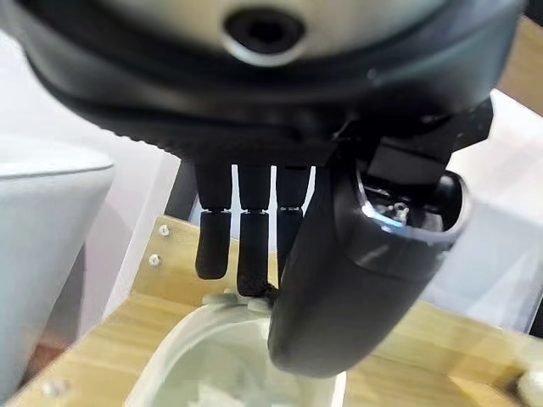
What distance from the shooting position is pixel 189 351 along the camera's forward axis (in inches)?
4.94

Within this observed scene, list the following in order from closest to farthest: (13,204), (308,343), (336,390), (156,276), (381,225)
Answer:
(381,225) → (308,343) → (336,390) → (156,276) → (13,204)

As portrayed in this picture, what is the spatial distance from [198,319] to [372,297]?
0.310 ft

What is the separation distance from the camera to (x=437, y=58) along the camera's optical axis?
4.6 centimetres

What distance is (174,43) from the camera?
1.78 inches

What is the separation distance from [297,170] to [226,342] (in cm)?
9.2

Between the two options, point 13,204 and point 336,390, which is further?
point 13,204

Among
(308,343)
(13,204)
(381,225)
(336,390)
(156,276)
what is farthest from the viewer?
(13,204)

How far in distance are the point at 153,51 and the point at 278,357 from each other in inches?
3.62

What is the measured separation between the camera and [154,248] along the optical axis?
0.839 feet

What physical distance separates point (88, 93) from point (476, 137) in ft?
0.291

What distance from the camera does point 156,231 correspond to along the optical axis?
0.831ft

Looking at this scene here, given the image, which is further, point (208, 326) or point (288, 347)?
point (208, 326)

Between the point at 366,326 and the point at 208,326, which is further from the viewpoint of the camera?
the point at 208,326

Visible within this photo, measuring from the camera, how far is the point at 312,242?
64 mm

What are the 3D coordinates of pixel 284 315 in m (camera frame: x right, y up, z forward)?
(0.000, -0.031, 0.078)

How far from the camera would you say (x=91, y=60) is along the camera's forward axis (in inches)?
1.79

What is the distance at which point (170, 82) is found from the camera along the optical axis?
1.93 inches

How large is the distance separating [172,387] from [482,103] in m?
0.158

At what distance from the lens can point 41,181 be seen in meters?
0.352

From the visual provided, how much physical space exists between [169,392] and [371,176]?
0.130 meters

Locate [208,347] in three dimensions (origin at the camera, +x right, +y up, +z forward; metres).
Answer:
(-0.038, -0.067, 0.129)

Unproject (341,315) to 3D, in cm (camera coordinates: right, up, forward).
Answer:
(1.5, -2.6, 6.5)
